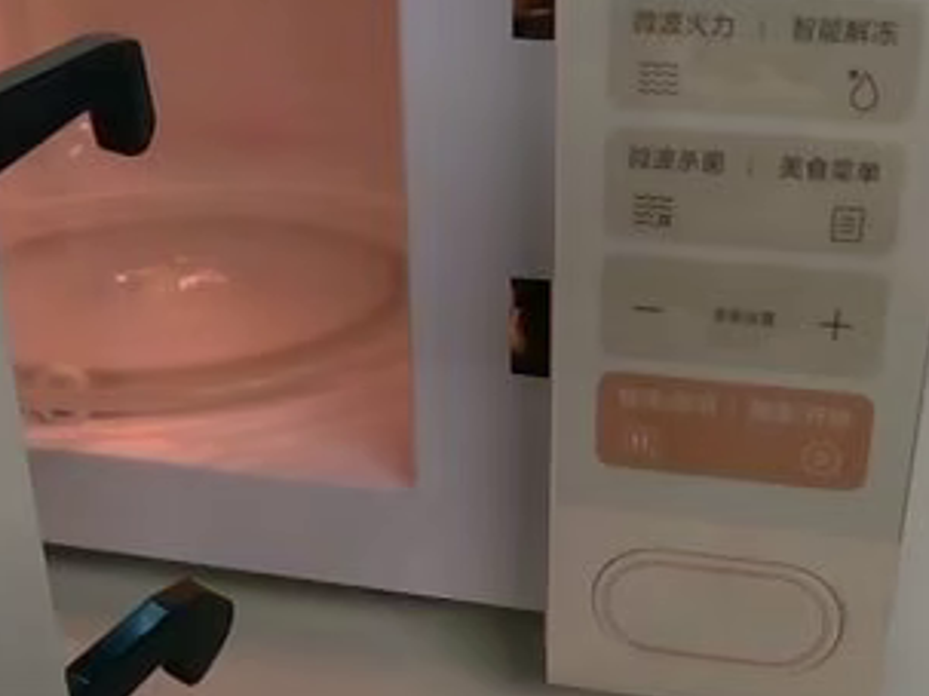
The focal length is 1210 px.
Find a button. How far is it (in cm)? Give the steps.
Position in the image: (688, 605)
Edges: (597, 594), (840, 626)
Span in pixels = sqrt((840 - 597)^2 + (626 - 594)^2) = 245 px
Actual span ≈ 5.5 cm
Distance = focal length * actual span / span in pixels = 1210 * 5.5 / 245 = 27.2 cm
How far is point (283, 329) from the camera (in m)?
0.403
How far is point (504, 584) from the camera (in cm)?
29.5
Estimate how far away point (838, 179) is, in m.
0.231
